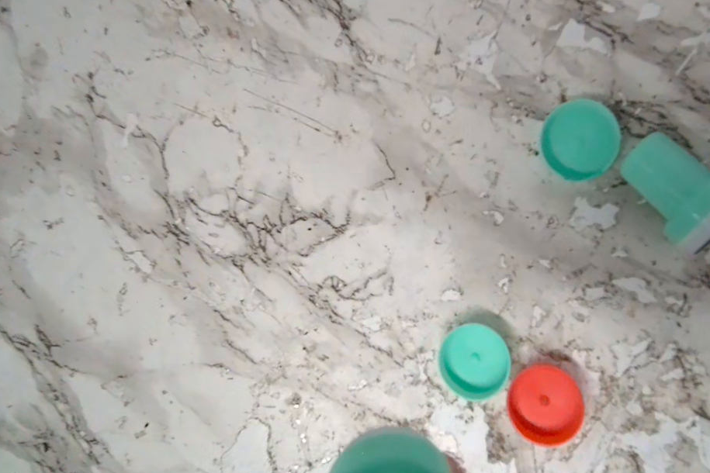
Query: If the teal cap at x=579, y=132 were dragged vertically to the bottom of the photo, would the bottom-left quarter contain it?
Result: No.
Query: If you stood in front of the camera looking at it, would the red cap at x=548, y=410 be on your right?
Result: No.
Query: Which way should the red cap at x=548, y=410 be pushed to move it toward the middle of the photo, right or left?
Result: Left.
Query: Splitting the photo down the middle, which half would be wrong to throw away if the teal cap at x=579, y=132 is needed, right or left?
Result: Right.
